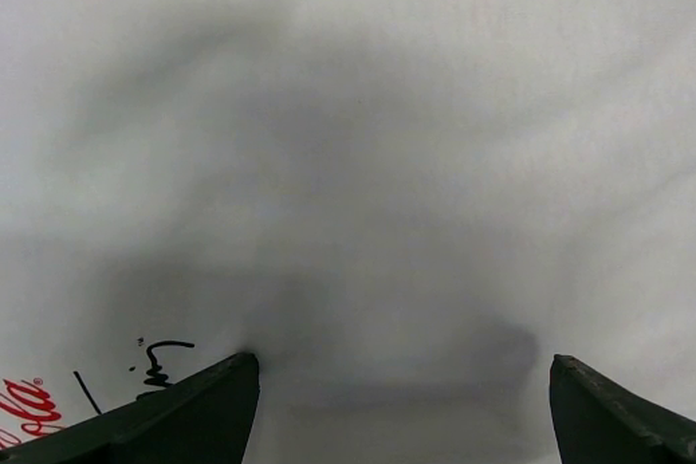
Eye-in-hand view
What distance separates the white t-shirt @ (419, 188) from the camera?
13.6 cm.
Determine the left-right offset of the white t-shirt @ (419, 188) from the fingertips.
0.5 cm right.
